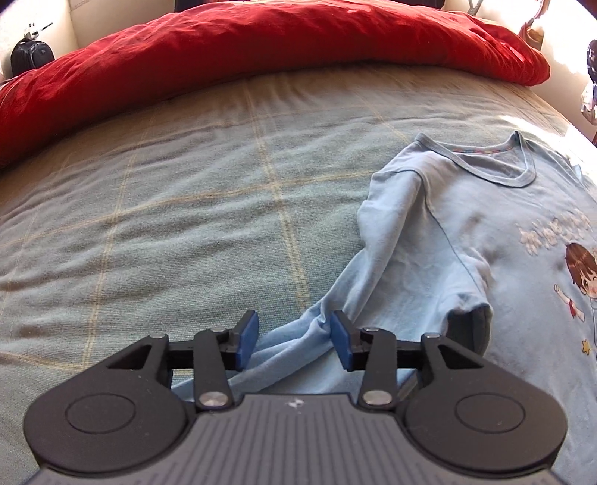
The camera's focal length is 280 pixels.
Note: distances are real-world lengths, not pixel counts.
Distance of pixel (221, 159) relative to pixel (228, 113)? 11.7 centimetres
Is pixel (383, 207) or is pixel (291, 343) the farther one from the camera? pixel (383, 207)
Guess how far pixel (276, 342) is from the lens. 14.5 centimetres
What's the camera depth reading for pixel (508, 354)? 13.0 centimetres
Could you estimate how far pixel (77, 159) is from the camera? 31.6 centimetres
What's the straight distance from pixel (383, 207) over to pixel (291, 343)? 12.0 centimetres
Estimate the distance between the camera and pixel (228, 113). 34.4 centimetres
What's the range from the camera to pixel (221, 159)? 27.4 centimetres
